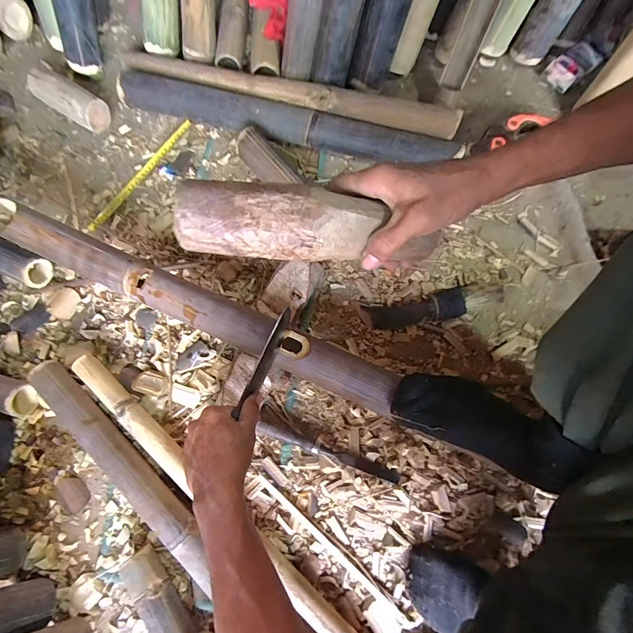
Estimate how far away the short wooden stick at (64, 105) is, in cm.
65.3
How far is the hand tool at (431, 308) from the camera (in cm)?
56.8
